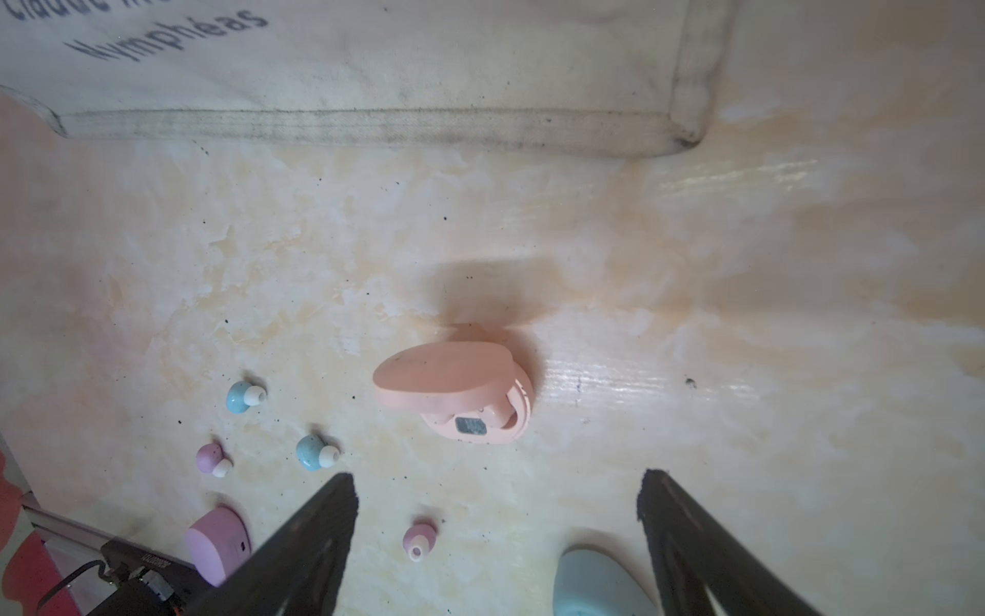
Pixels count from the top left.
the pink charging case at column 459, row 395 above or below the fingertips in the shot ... above
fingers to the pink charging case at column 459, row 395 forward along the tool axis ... 3.0 centimeters
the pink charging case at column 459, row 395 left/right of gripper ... left
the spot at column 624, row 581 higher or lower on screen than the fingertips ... lower
